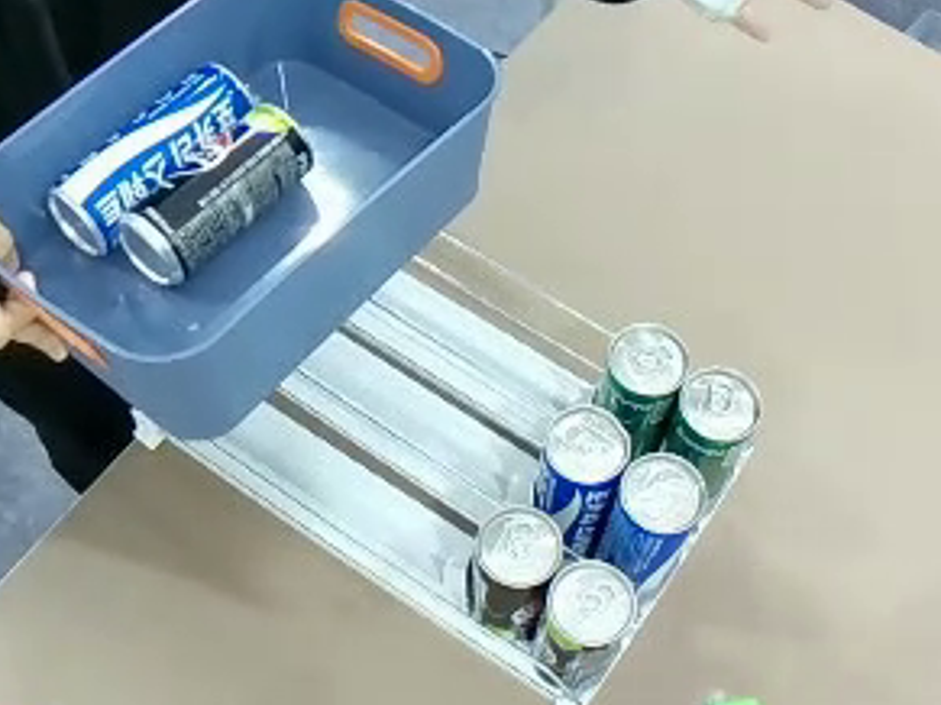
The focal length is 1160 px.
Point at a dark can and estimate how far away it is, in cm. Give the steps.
Location: (519, 554)
Endpoints: (473, 555), (546, 582)
Apparent size = √((546 − 473)² + (582 − 555)²) = 78 px
Actual size ≈ 4.5 cm
Depth = focal length × actual size / apparent size = 1160 × 4.5 / 78 = 66.9 cm
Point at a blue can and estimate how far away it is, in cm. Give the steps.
Location: (583, 447)
Endpoints: (541, 467), (615, 490)
Apparent size = √((615 − 541)² + (490 − 467)²) = 77 px
Actual size ≈ 4.6 cm
Depth = focal length × actual size / apparent size = 1160 × 4.6 / 77 = 69.3 cm
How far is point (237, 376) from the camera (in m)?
0.611
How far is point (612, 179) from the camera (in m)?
0.956
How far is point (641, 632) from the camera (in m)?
0.770
